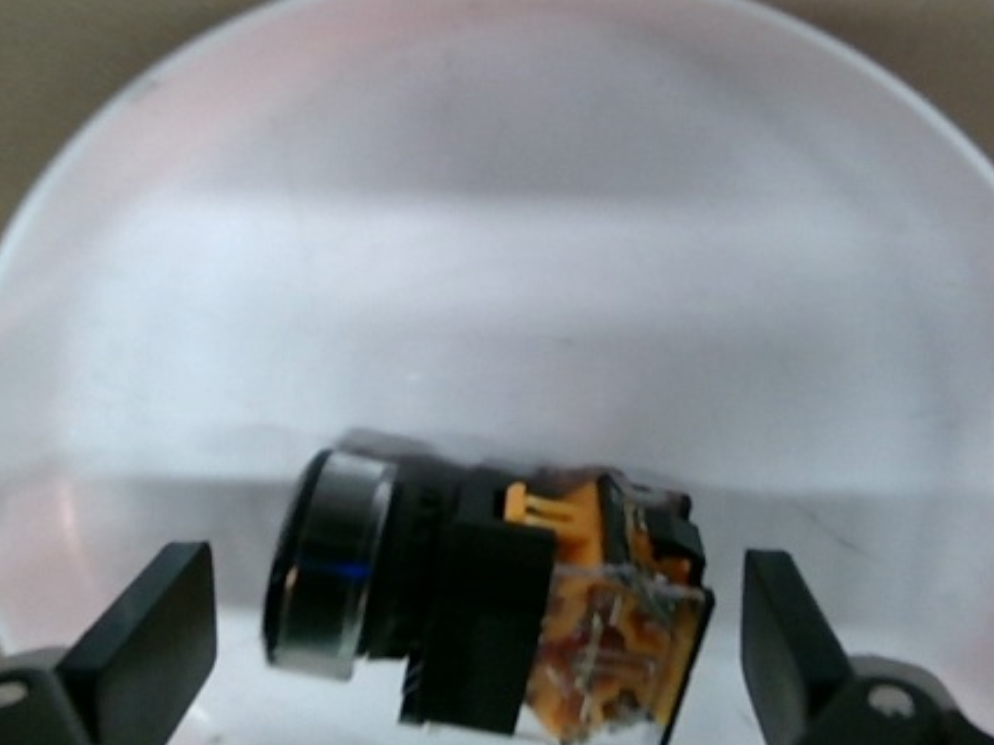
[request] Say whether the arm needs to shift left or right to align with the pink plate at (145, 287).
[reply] left
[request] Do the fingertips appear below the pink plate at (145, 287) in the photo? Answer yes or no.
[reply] yes
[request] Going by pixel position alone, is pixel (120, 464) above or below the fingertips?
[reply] above
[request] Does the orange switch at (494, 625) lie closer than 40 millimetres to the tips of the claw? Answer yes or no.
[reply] yes
